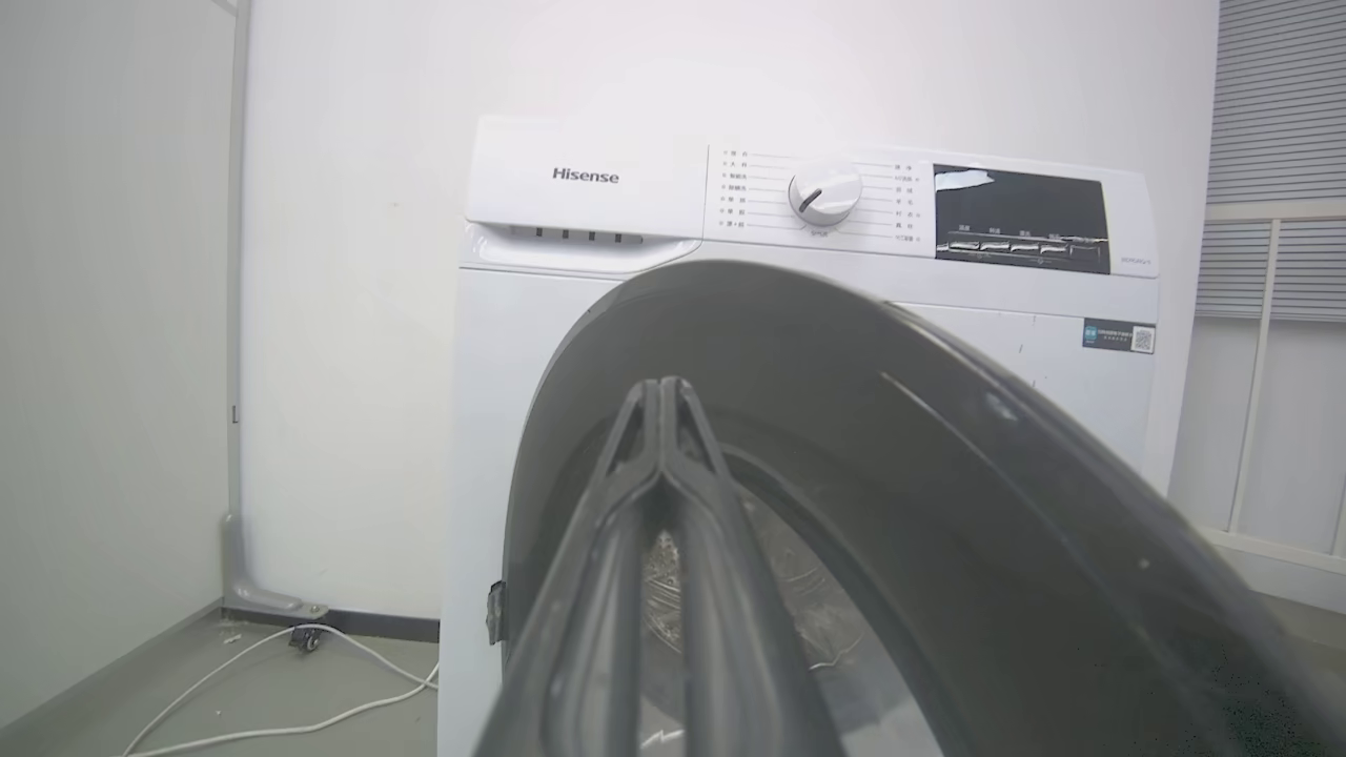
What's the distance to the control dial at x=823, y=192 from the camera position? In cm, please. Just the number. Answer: 41.1
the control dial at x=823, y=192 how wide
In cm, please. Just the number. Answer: 5.7
